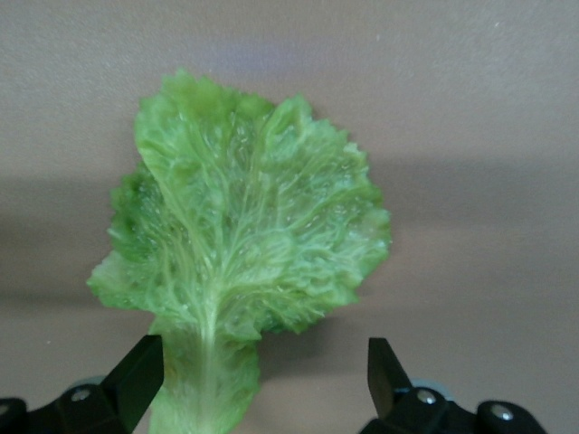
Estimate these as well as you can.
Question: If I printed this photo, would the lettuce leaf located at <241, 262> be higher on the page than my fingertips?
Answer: Yes.

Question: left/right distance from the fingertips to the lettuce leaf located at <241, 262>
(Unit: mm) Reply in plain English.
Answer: Laterally, the lettuce leaf located at <241, 262> lies away from the gripper tips by 9 mm left.

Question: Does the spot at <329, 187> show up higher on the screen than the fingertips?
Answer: Yes.

